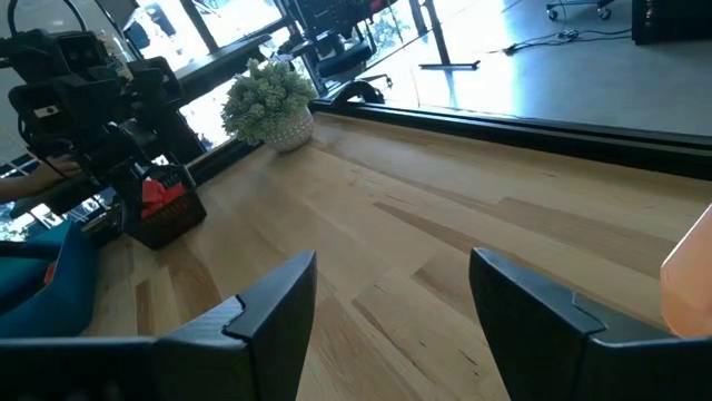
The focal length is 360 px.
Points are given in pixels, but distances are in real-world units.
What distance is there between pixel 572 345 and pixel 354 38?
12.223 feet

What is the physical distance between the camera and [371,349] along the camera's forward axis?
0.815 feet

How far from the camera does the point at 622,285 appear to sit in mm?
216

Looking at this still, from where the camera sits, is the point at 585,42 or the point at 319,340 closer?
the point at 319,340

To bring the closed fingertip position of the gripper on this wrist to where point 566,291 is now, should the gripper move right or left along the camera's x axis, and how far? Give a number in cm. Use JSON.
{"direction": "right", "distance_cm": 3.3}

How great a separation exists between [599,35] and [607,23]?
0.590 ft

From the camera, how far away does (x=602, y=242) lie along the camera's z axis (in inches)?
9.66

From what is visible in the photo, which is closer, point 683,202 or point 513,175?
point 683,202

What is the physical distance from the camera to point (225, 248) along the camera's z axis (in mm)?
439

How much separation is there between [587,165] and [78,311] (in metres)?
0.553

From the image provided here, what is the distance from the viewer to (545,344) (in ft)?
0.228

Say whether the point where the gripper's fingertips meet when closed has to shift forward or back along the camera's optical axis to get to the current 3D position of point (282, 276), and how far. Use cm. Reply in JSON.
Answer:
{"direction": "back", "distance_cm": 2.5}

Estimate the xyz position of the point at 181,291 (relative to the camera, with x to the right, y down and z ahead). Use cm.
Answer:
(-20.2, 10.1, 40.0)

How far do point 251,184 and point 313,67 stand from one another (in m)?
2.860

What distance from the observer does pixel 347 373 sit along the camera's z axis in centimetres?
24.0

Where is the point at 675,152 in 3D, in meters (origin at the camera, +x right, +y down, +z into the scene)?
(0.227, -0.035, 0.259)

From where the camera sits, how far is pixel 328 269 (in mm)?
333

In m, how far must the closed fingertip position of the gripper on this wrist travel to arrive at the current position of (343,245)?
0.248

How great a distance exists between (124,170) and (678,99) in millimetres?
2266

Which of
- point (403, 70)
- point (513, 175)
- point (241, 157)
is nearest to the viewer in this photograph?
point (513, 175)

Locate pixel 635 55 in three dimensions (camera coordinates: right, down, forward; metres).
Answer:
(1.681, -0.895, 2.200)

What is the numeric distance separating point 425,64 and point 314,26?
5.286ft

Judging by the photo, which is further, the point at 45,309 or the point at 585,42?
the point at 585,42

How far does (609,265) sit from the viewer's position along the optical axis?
0.756ft

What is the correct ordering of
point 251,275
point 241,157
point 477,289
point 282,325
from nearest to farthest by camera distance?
point 282,325
point 477,289
point 251,275
point 241,157

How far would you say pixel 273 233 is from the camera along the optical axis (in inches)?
16.69

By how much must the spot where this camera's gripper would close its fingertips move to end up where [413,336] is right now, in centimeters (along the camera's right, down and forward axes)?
(2.4, 7.3, 13.4)
